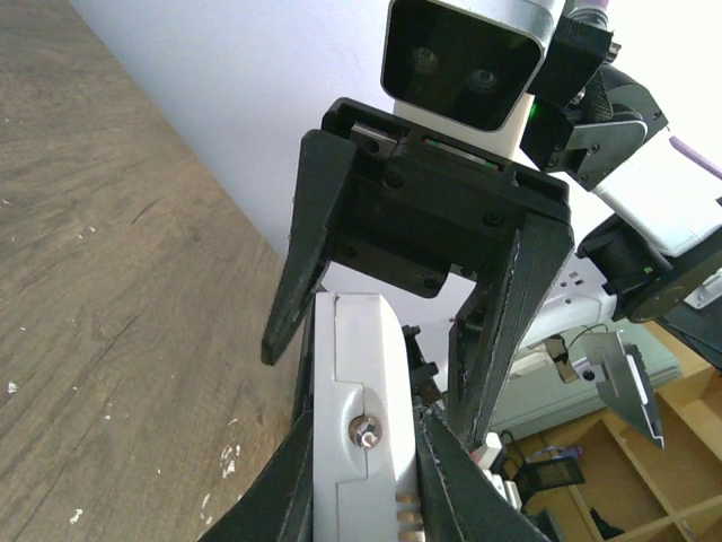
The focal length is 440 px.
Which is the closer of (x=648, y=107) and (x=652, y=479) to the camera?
(x=648, y=107)

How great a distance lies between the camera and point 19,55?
392 mm

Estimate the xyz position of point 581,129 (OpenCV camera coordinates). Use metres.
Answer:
(0.110, -0.074, 0.223)

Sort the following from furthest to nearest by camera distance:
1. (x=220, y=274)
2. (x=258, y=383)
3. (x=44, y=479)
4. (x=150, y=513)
(x=220, y=274), (x=258, y=383), (x=150, y=513), (x=44, y=479)

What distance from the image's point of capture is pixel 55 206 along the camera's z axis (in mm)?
335

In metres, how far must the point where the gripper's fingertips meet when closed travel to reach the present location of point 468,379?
0.06

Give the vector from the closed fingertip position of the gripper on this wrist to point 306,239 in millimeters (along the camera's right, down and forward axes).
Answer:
(-19, -46, 45)

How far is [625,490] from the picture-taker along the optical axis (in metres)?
2.87

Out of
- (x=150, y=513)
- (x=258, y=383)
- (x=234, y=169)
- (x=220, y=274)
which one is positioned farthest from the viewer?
(x=234, y=169)

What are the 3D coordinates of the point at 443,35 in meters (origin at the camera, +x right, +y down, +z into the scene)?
(0.021, -0.063, 0.116)

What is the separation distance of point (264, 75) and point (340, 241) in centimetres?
51.5

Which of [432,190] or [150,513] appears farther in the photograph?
[150,513]

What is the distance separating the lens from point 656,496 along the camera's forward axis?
2738mm

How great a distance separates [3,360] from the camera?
24.2 cm

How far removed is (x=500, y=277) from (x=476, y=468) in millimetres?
94

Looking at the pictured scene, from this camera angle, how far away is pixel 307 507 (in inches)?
2.68

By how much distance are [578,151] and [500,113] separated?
128mm

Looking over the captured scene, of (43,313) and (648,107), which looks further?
(43,313)

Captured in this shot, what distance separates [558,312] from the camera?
431mm

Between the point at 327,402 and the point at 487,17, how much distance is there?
97 millimetres

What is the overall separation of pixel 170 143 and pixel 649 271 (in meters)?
0.56

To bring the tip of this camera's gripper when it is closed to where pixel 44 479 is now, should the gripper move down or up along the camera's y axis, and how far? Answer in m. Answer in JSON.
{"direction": "down", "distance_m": 0.072}

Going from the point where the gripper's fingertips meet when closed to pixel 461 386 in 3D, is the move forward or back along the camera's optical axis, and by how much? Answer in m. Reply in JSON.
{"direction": "forward", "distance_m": 0.056}

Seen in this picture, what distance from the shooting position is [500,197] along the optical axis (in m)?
0.16

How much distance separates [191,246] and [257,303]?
0.353 feet

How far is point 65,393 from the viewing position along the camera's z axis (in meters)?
0.26

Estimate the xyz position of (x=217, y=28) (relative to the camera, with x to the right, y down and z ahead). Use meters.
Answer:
(-0.198, -0.328, 0.584)
